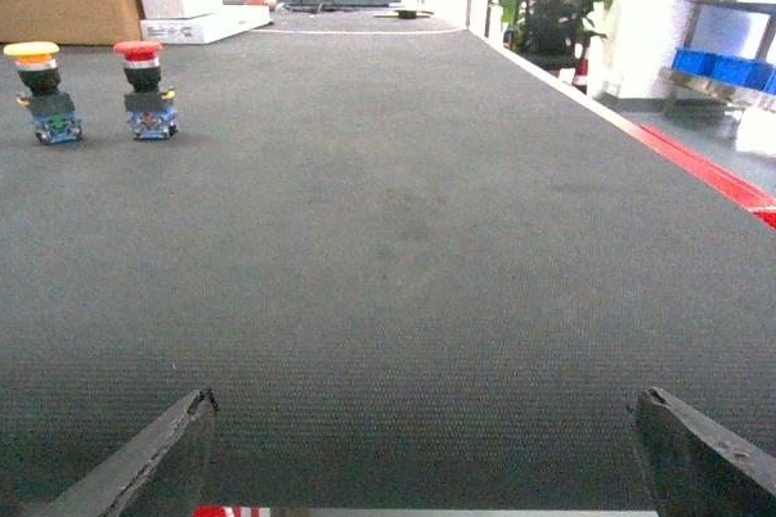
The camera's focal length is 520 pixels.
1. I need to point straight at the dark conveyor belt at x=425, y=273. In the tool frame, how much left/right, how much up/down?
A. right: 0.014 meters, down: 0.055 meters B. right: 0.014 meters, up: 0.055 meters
A
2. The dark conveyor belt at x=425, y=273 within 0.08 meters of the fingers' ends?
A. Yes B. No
B
